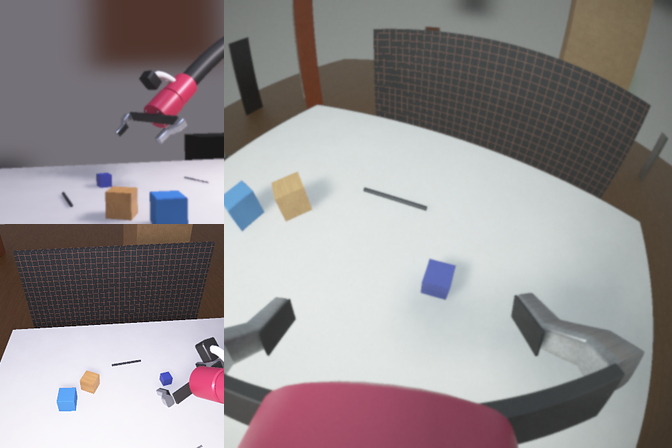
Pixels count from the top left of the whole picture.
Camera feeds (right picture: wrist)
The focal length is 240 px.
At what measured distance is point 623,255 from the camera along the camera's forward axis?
0.894 ft

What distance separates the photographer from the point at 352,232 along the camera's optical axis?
237 mm

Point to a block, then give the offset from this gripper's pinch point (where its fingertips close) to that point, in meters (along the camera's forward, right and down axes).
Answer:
(437, 279), offset (0.090, 0.014, 0.005)

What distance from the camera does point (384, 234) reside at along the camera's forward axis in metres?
0.241

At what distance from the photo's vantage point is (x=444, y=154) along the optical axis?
0.357 m

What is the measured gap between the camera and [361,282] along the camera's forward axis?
0.660 feet

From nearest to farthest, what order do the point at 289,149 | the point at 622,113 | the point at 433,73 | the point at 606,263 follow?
the point at 606,263
the point at 289,149
the point at 622,113
the point at 433,73

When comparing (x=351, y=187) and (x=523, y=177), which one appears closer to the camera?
(x=351, y=187)

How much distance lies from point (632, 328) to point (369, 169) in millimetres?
399

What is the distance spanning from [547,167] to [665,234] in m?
2.079

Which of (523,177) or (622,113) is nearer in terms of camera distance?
(523,177)

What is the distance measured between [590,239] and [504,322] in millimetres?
179

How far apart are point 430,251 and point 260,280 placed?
0.587 ft

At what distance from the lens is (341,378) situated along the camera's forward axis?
0.142 meters

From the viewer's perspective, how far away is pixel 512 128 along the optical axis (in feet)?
1.892

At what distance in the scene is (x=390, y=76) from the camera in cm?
60.0

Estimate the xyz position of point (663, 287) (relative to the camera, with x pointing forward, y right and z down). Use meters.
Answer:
(1.189, 1.616, 0.457)

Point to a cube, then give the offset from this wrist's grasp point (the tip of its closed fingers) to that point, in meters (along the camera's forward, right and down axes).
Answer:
(241,204), offset (0.096, -0.212, -0.063)

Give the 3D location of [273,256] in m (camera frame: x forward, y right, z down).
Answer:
(0.198, -0.183, 0.035)
